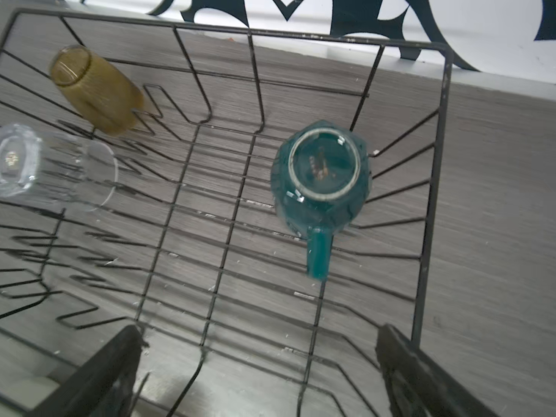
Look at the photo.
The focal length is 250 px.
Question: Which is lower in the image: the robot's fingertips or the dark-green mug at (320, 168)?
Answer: the robot's fingertips

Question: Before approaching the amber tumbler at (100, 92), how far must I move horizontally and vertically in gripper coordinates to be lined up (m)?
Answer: left: 0.174 m; up: 0.053 m

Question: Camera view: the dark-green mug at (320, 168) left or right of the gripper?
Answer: right

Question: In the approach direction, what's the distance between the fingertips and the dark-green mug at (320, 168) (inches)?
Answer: 3.8 in

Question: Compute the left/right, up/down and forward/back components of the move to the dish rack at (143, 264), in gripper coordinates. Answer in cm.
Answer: left: 14.0 cm; down: 12.9 cm; forward: 18.3 cm

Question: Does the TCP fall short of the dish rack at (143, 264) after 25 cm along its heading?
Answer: no

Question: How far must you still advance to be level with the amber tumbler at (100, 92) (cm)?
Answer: 24.1 cm

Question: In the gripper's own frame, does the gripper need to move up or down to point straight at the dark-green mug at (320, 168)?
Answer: up

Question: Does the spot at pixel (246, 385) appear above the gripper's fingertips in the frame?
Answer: no

